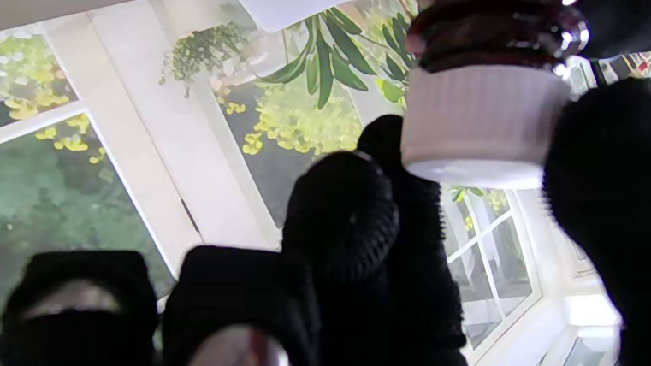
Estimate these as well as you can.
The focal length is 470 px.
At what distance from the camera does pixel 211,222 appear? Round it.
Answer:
Depth: 51 cm.
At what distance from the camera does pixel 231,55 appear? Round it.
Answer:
Depth: 54 cm.
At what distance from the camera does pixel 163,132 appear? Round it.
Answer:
Depth: 48 cm.
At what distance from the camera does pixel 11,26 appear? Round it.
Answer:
Depth: 38 cm.
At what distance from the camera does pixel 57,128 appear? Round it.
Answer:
Depth: 41 cm.
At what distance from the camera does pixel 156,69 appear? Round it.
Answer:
Depth: 48 cm.
